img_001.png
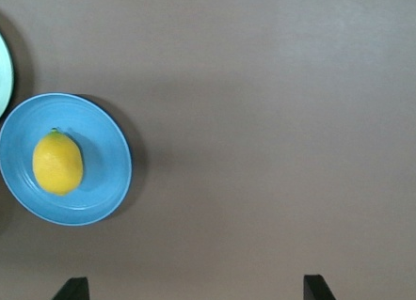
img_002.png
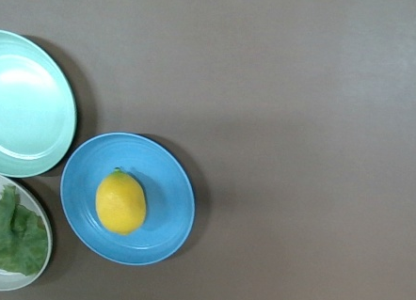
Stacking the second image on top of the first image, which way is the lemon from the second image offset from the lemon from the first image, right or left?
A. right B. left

A.

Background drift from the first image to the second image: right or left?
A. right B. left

A.

